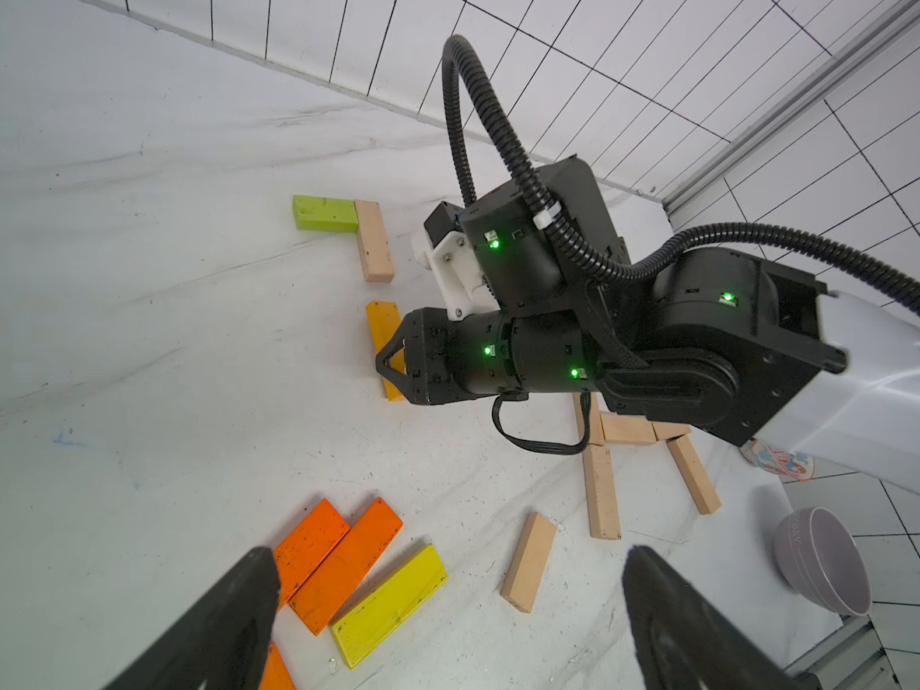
Question: Grasp planning: width of the yellow block at (386,601)? Report lengths in cm.
Answer: 3.0 centimetres

Question: Grasp planning: width of the orange block? Report lengths in cm.
Answer: 3.0 centimetres

Question: I need to know which of the green block at (325,213) and the orange block is farther from the camera.
Answer: the green block

Question: Say how far the yellow block at (386,601) is from the loose wood block at (529,560). Report lengths in cm.
Answer: 13.4 centimetres

Question: distance camera the yellow block at (386,601)
Report lengths in cm.
Answer: 28.9 centimetres

Question: Please estimate how far the green block at (325,213) lies from the orange block at (348,560). Report lengths in cm.
Answer: 29.4 centimetres

